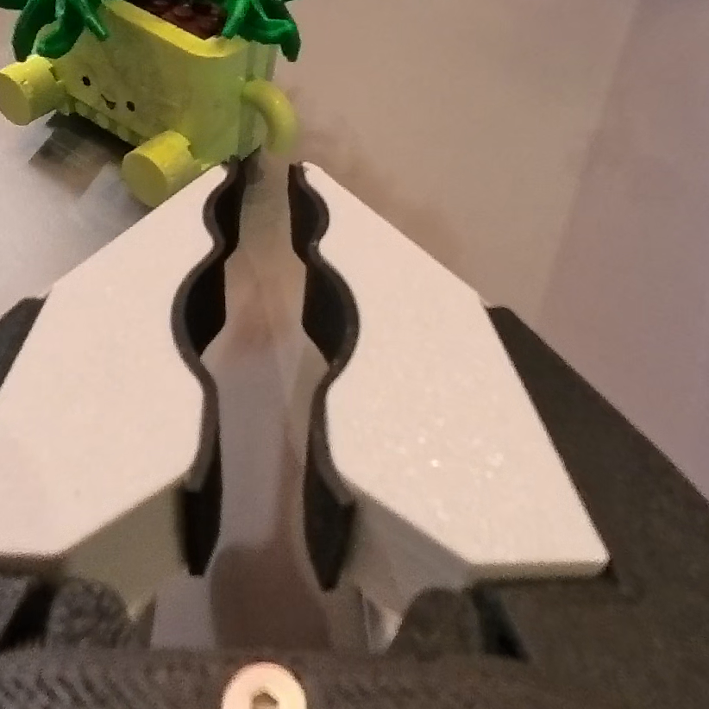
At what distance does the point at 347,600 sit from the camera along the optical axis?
150mm

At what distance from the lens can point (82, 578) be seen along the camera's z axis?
2.58 inches

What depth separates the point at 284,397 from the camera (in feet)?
0.54

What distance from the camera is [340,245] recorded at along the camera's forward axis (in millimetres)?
105

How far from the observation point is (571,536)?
0.240 ft

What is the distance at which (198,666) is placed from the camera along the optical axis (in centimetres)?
5.7

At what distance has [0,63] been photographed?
0.642 ft

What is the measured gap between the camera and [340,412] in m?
0.08

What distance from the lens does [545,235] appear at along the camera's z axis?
0.640ft
